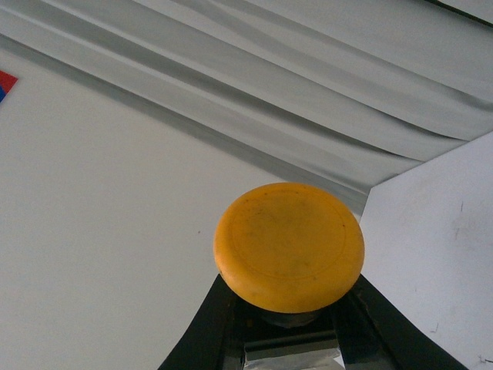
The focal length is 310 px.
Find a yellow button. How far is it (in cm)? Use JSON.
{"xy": [289, 244], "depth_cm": 7.0}
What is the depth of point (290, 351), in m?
0.08
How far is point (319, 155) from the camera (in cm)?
77.5
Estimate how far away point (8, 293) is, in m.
0.74
